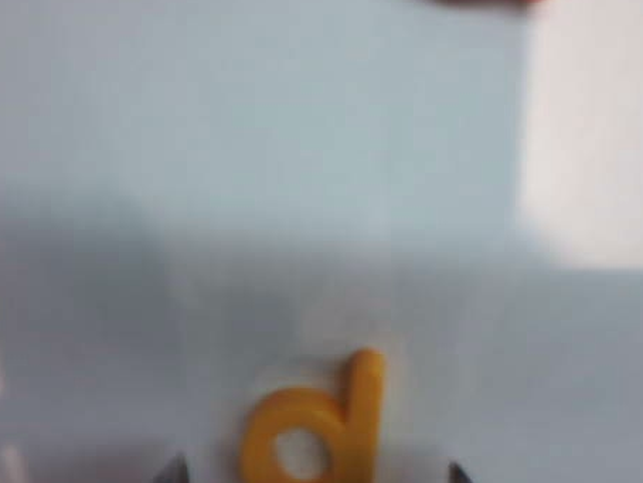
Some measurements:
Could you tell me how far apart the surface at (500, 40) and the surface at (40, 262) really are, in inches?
3.1 in
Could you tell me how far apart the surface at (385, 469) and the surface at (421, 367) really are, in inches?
0.9 in
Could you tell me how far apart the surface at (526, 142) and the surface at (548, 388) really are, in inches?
1.7 in
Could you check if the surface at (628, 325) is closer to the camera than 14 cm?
yes
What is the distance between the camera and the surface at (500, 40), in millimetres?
85 mm
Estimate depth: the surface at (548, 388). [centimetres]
10.6 cm
